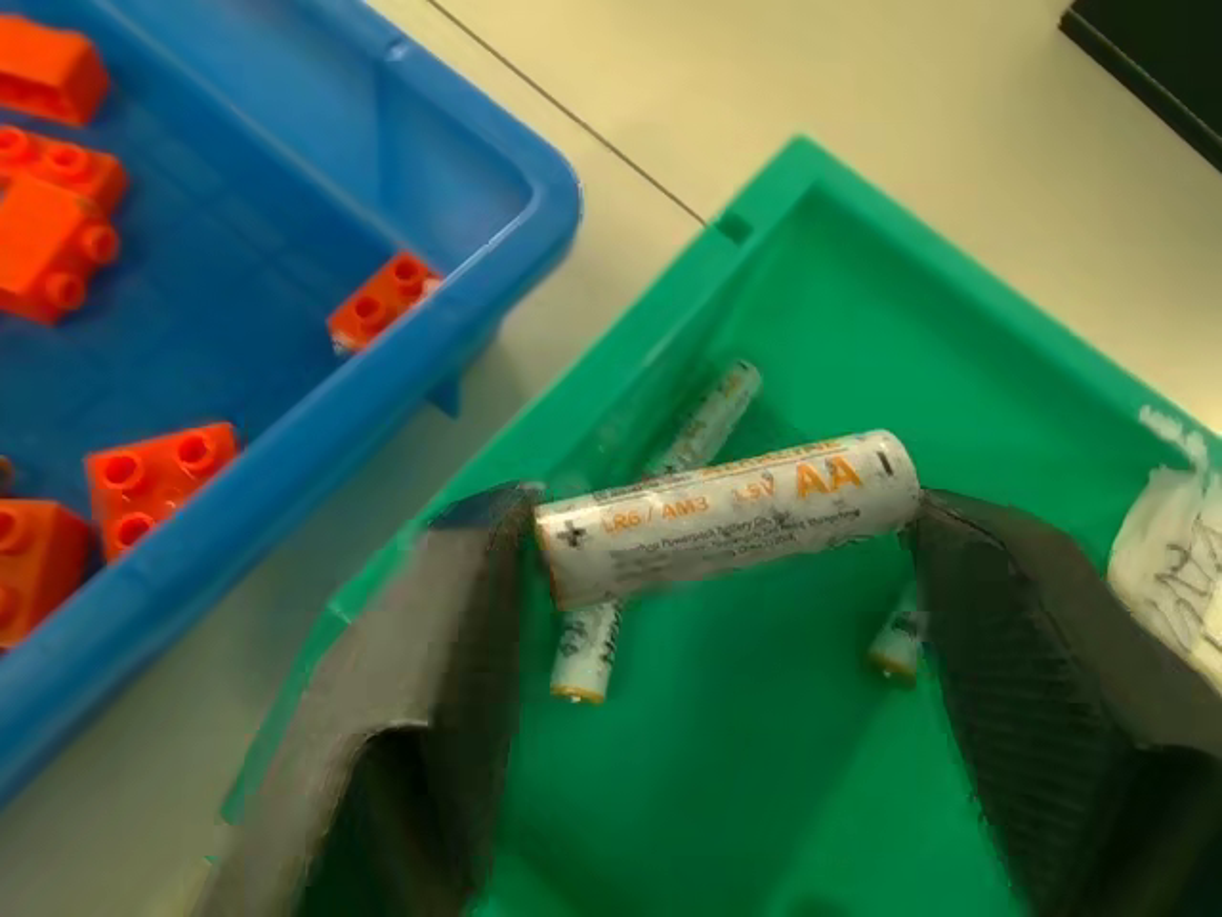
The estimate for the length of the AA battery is 1.9 in.
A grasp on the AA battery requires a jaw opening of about 0.5 in.
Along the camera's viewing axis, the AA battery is 3.8 in out.
